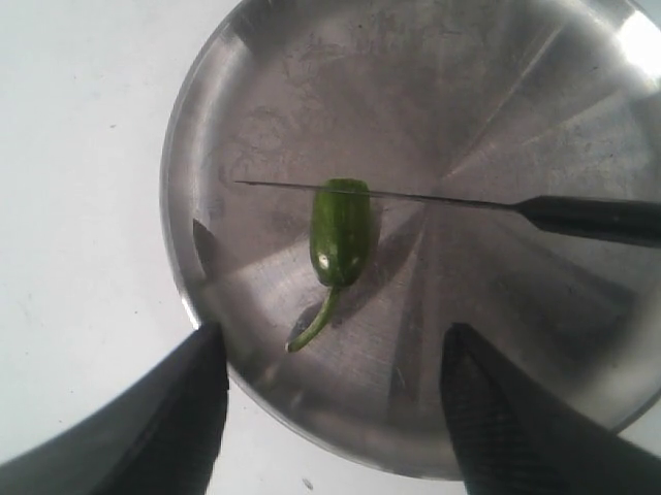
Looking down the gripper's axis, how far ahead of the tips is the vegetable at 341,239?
3.8 inches.
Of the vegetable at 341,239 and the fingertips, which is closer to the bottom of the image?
The fingertips.
